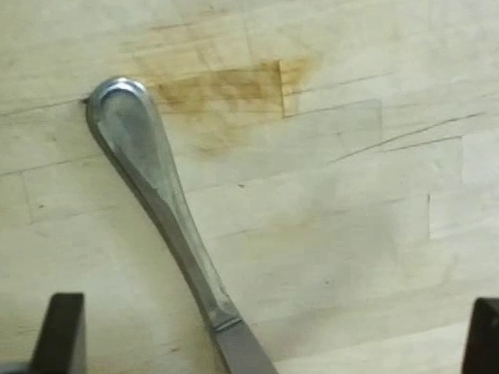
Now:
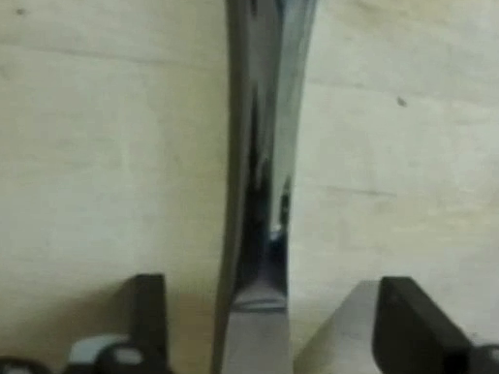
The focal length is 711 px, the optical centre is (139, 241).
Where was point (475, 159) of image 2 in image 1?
[291, 199]
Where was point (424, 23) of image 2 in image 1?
[238, 147]
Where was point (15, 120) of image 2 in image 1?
[54, 253]
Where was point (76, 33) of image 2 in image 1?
[70, 207]
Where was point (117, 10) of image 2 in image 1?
[86, 190]
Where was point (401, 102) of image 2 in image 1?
[241, 185]
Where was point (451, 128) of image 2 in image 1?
[272, 189]
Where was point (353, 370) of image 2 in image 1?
[267, 318]
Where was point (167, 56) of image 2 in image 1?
[116, 203]
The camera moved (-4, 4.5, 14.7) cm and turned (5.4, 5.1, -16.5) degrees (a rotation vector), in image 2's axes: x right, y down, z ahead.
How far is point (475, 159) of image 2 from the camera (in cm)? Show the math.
Match in image 1: (291, 199)
Lens distortion: small
Without the rotation = (291, 199) rotated by (-5.4, -5.1, 16.5) degrees = (223, 301)
Shift in x = 223 - 475 = -252 px
Pixels from centre = 223 - 139 = 84 px
Depth = (focal length · move right - pixels from centre · move ahead) / shift = (711 · (-4) - 84 · 14.7) / (-252) = (-2844 - 1234.8) / (-252) = -4078.8 / (-252) = 16.2 cm
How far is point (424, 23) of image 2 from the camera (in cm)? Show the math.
Match in image 1: (238, 147)
Lens distortion: small
Without the rotation = (238, 147) rotated by (-5.4, -5.1, 16.5) degrees = (187, 237)
Shift in x = 187 - 424 = -237 px
Pixels from centre = 187 - 139 = 48 px
Depth = (focal length · move right - pixels from centre · move ahead) / shift = (711 · (-4) - 48 · 14.7) / (-237) = (-2844 - 705.6) / (-237) = -3549.6 / (-237) = 15.0 cm
